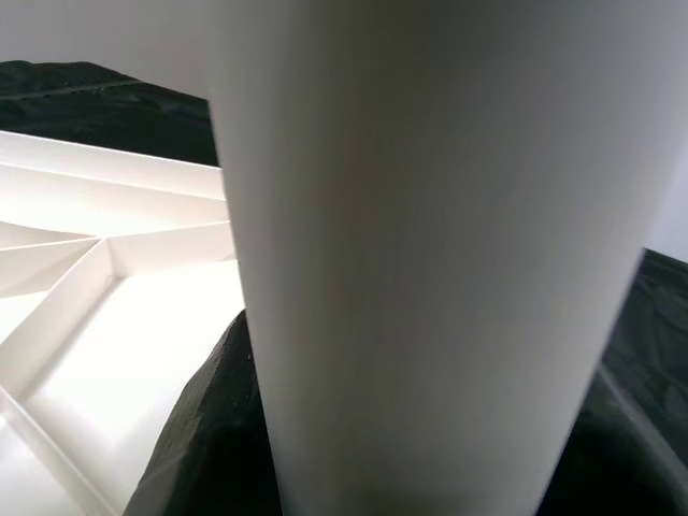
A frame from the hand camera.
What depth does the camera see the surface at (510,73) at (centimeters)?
4.2 centimeters
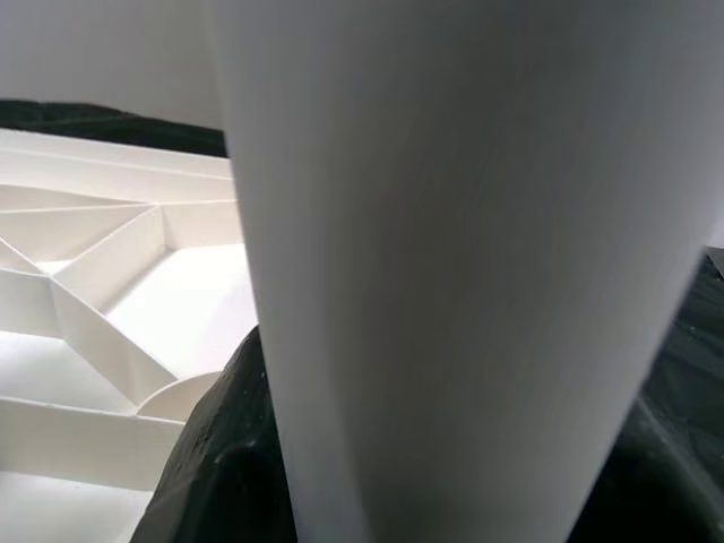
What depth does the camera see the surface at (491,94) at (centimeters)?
4.1 centimeters
